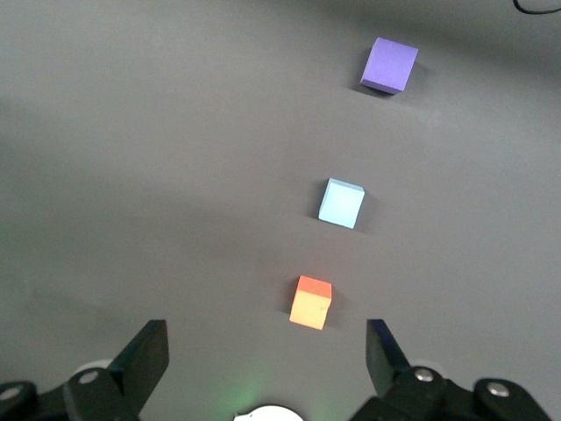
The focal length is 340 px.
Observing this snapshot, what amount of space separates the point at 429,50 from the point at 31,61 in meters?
0.697

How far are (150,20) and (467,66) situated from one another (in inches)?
20.76

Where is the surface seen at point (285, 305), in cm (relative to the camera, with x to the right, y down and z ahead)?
(0.5, 18.2, 65.8)

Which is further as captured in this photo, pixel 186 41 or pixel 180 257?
pixel 180 257

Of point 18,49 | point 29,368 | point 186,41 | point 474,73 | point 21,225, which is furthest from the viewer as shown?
point 29,368

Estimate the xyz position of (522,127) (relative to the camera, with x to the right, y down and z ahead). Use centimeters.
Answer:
(38.4, -13.5, 53.7)

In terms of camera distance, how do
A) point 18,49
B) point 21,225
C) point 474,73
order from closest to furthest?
point 474,73, point 18,49, point 21,225

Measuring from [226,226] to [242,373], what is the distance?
316 millimetres

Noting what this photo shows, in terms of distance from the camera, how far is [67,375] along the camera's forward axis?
76.4 cm

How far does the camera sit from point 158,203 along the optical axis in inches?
25.41

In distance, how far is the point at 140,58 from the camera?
1.933 feet

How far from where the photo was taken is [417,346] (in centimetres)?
64.2

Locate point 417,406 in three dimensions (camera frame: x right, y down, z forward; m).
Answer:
(0.037, 0.054, 0.093)

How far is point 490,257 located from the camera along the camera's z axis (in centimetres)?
58.8

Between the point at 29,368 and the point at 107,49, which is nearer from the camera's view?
the point at 107,49

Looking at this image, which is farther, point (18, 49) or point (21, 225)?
point (21, 225)

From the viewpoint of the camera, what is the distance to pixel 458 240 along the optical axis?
0.589 metres

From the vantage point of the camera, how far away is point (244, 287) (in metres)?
0.660

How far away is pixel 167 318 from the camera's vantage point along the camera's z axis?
0.698 metres

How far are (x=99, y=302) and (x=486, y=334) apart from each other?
76.9 cm

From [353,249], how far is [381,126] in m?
0.220

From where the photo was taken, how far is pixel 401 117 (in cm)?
55.7

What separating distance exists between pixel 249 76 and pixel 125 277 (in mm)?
463
